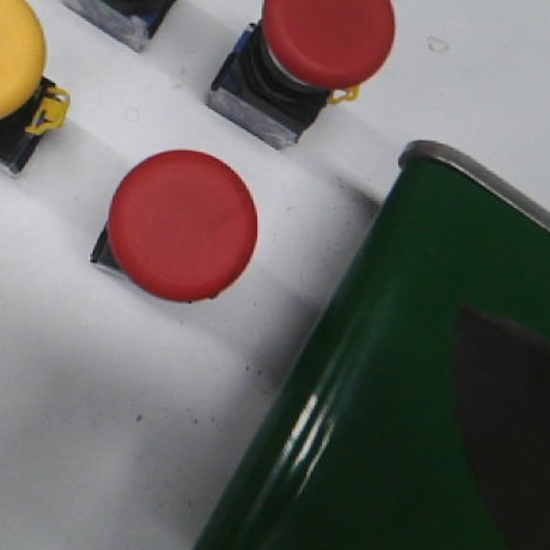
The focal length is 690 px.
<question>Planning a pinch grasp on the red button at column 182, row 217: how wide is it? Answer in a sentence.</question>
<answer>The span of the red button at column 182, row 217 from edge to edge is 37 mm.</answer>
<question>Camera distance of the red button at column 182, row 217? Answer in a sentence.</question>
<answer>The red button at column 182, row 217 lies at roughly 172 mm from the camera.</answer>
